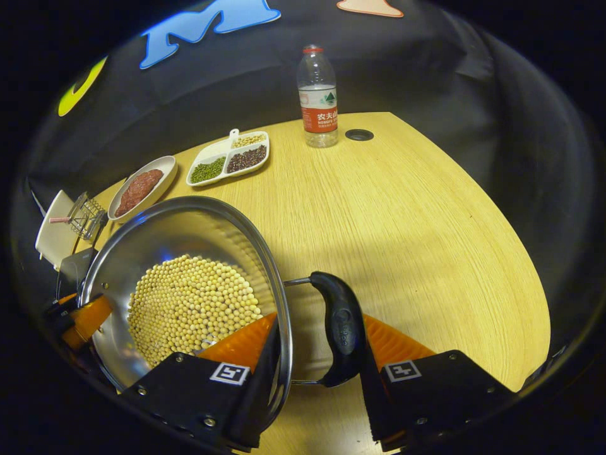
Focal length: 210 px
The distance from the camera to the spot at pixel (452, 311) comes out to 0.132 meters.
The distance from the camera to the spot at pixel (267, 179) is 0.296 meters.
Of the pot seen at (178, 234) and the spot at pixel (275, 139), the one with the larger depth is the spot at pixel (275, 139).
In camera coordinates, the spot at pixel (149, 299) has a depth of 0.177 meters.
